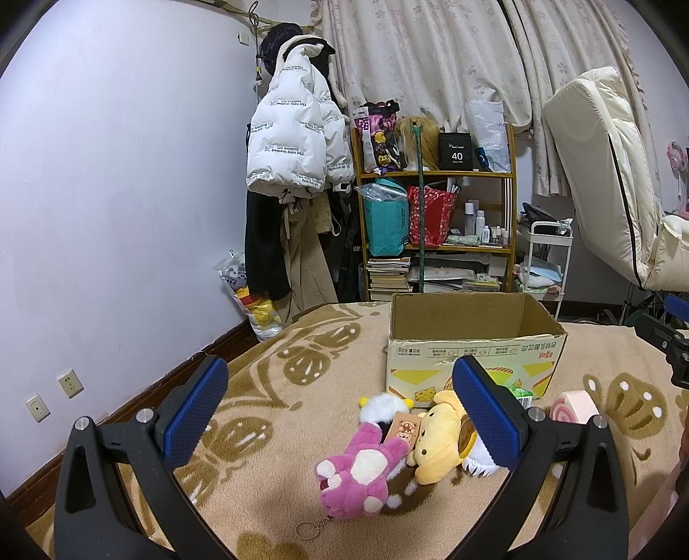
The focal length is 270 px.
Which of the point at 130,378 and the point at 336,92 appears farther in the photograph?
the point at 336,92

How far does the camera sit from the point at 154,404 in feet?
2.733

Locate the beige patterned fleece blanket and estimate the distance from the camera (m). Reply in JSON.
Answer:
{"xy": [267, 414], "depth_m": 0.354}

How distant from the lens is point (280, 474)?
24.3 centimetres

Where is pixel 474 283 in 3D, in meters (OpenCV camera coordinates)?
(0.597, 0.008, 1.085)

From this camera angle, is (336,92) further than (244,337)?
No

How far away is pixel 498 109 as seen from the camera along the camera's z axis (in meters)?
0.811

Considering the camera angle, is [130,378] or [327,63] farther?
[327,63]

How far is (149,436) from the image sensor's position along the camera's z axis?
5.1 centimetres

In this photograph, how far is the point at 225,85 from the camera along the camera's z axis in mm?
1006

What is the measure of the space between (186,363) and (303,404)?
941 millimetres

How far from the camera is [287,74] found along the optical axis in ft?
2.618

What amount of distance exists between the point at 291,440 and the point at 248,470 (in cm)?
7.2

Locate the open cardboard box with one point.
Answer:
(470, 340)

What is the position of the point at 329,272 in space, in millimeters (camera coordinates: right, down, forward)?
(-52, -44, 1247)

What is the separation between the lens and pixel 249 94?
1.152 meters

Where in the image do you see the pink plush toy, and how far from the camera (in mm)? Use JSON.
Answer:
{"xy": [360, 472], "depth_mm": 210}

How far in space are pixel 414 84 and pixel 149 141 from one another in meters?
1.236

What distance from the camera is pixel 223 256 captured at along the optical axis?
117.1 centimetres

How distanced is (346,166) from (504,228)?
2.494 feet
